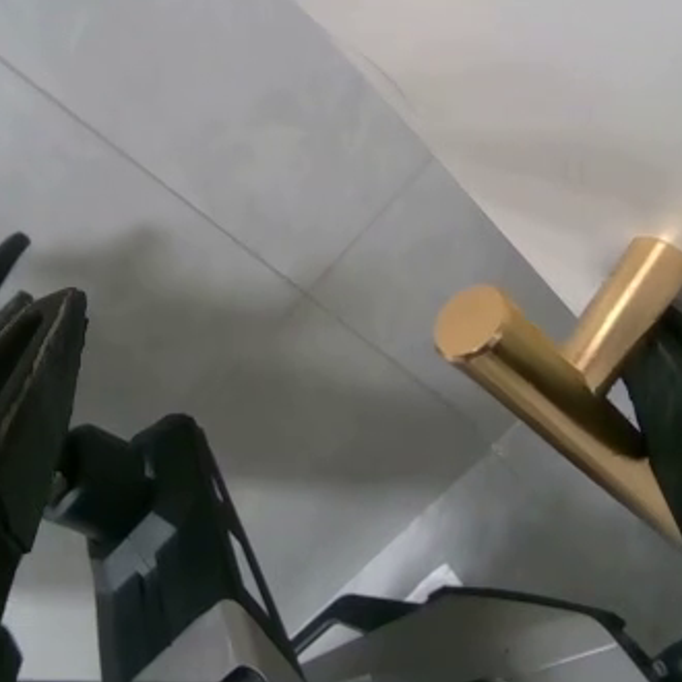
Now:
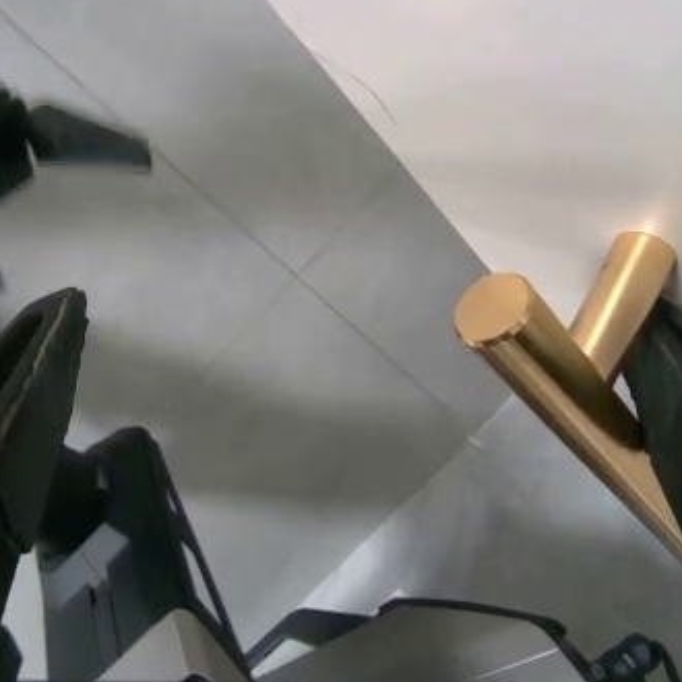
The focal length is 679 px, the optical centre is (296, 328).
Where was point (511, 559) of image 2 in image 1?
[552, 546]
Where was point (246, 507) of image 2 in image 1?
[286, 494]
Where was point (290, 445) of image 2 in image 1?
[327, 433]
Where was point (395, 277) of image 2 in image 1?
[428, 266]
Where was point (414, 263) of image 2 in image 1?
[447, 251]
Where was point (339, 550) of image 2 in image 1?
[383, 535]
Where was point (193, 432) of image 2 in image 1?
[230, 423]
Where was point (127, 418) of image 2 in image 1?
[169, 406]
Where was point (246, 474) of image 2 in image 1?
[285, 462]
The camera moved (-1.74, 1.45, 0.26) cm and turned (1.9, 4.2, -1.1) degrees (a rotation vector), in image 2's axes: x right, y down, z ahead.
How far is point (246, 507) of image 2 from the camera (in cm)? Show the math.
In image 1: (286, 494)
Lens distortion: small
Corrected for the turn = (286, 494) rotated by (-1.9, -4.2, 1.1) degrees = (232, 518)
Shift in x = 232 - 246 = -14 px
Pixels from centre = 232 - 296 = -64 px
Depth = (focal length * move right - pixels from centre * move ahead) / shift = (679 * (-1.74) - (-64) * 0.26) / (-14) = (-1181.46 - (-16.64)) / (-14) = -1164.82 / (-14) = 83.2 cm
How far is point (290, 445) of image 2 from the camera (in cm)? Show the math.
In image 1: (327, 433)
Lens distortion: small
Corrected for the turn = (327, 433) rotated by (-1.9, -4.2, 1.1) degrees = (275, 456)
Shift in x = 275 - 290 = -15 px
Pixels from centre = 275 - 296 = -21 px
Depth = (focal length * move right - pixels from centre * move ahead) / shift = (679 * (-1.74) - (-21) * 0.26) / (-15) = (-1181.46 - (-5.46)) / (-15) = -1176 / (-15) = 78.4 cm
